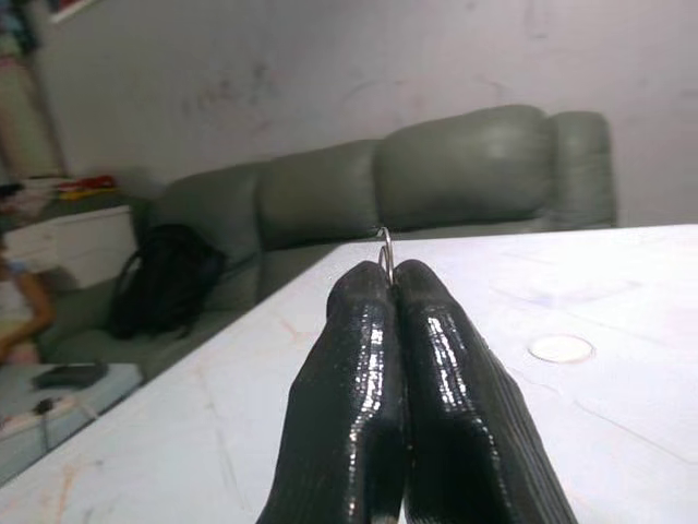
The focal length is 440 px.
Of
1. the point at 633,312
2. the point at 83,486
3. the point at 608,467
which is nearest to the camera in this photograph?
the point at 608,467

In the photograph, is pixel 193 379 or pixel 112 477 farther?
pixel 193 379

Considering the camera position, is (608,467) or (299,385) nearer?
(299,385)

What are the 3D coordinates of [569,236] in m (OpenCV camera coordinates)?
(0.379, -0.032, 0.759)

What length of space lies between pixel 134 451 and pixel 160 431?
0.98 inches

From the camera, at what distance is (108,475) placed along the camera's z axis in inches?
12.78

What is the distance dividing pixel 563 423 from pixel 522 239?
53.8 cm

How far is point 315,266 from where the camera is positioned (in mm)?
772

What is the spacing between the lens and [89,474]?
1.083 ft

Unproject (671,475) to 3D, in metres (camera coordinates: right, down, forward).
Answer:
(0.172, 0.117, 0.237)

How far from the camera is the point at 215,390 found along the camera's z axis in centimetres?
41.9

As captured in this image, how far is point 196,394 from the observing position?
1.374 ft

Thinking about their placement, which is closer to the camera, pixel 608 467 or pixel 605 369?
pixel 608 467

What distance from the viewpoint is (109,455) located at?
349mm

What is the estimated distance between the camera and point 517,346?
0.40 meters

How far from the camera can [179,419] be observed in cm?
38.2

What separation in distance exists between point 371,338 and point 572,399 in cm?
30.3

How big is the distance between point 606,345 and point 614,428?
0.11 meters

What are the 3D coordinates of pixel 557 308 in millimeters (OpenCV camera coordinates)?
(213, 54, 451)

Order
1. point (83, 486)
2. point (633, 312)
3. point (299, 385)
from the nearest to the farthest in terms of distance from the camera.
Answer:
1. point (299, 385)
2. point (83, 486)
3. point (633, 312)

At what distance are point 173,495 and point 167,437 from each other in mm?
76

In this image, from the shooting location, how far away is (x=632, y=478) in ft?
0.78

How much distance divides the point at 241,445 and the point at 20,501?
0.16m
